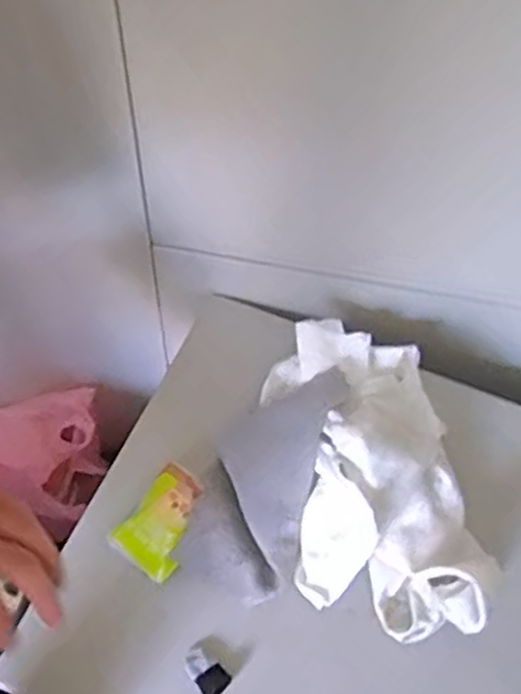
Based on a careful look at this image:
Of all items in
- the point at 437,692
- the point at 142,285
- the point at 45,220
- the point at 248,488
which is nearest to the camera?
the point at 437,692

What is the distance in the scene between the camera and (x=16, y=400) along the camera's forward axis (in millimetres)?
845

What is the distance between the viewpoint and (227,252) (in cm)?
62.1

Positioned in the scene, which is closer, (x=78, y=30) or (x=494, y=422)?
(x=78, y=30)

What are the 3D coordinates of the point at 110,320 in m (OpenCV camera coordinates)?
(-0.149, -0.027, 0.714)

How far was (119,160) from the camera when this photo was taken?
21.74 inches

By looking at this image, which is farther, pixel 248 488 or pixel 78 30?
pixel 248 488

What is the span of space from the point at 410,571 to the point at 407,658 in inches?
2.26

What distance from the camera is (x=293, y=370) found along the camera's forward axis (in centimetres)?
59.1

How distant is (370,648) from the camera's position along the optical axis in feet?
1.65

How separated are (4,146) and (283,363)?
28.2cm

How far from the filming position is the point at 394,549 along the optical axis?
20.16 inches

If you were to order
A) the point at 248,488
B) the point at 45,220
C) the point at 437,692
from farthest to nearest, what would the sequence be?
the point at 45,220 > the point at 248,488 > the point at 437,692

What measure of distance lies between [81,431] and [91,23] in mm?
487

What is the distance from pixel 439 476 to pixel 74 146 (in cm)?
37.1

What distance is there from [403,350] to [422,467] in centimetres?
10.9

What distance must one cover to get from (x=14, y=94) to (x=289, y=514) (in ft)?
1.23

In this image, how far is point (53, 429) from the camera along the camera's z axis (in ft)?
2.74

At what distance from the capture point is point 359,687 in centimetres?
49.1

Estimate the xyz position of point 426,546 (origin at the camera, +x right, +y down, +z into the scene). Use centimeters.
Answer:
(11.7, 13.9, 51.0)

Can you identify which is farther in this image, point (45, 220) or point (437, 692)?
point (45, 220)

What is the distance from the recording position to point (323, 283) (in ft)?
2.02

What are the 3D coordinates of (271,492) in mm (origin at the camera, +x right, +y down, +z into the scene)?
(8, 107, 537)
